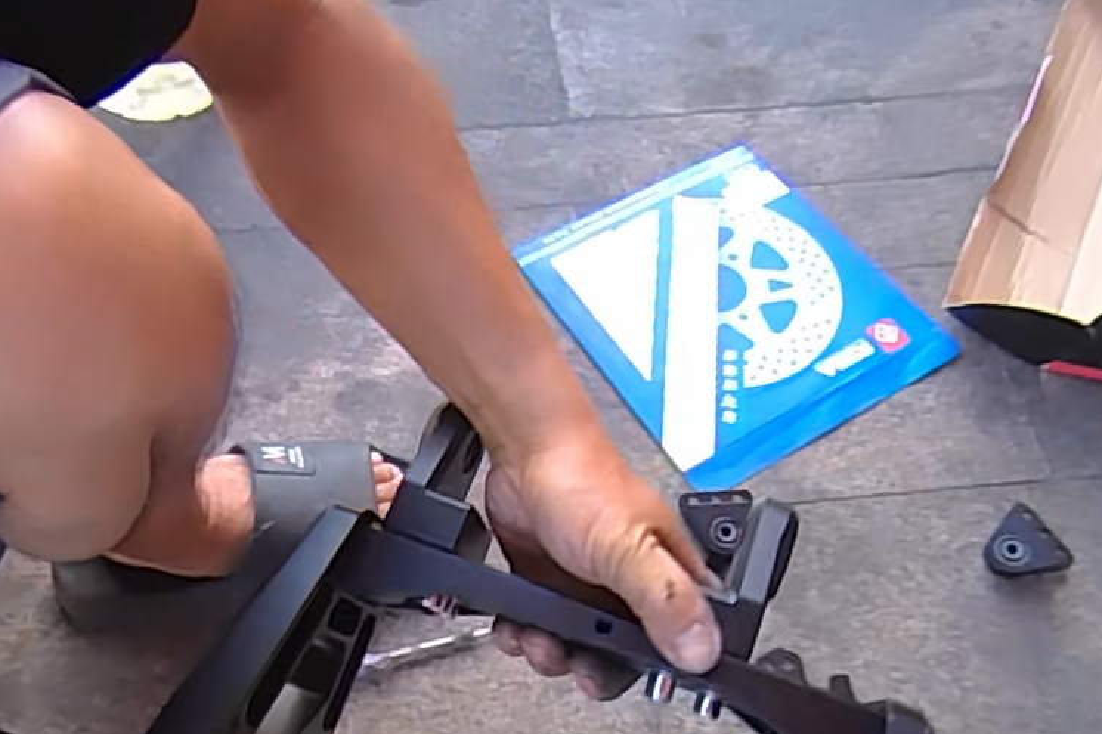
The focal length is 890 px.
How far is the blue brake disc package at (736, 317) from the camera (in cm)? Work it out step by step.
Endpoints: (647, 186), (839, 426)
Actual size: about 24.3 cm
Apparent size = sqrt((839 - 647)^2 + (426 - 186)^2) = 307 px
Depth = focal length * actual size / apparent size = 890 * 24.3 / 307 = 70.4 cm
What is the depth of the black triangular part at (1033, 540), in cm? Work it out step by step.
Endpoints: (1013, 504), (1069, 567)
Actual size: about 5.5 cm
Apparent size = sqrt((1069 - 1013)^2 + (567 - 504)^2) = 84 px
Depth = focal length * actual size / apparent size = 890 * 5.5 / 84 = 58.3 cm
